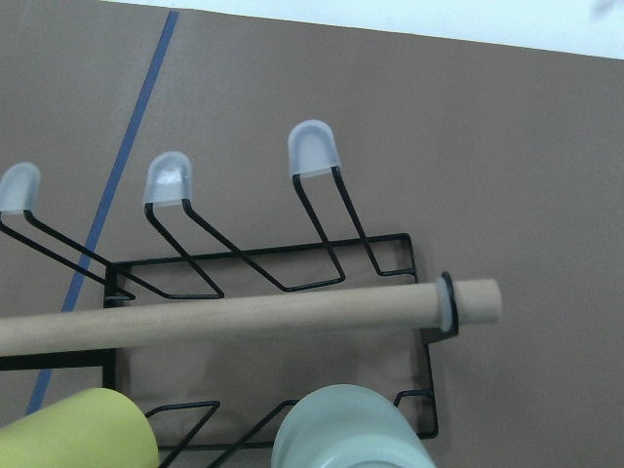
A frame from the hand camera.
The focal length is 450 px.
* **range offset pixel (55,170) behind pixel (154,170):** 19cm
* **camera range to pixel (92,206):** 37cm
* **pixel (64,233) distance from pixel (92,206):** 3cm
* **pixel (431,358) depth (from camera):** 30cm
* **lens-to-pixel (555,31) distance:** 43cm
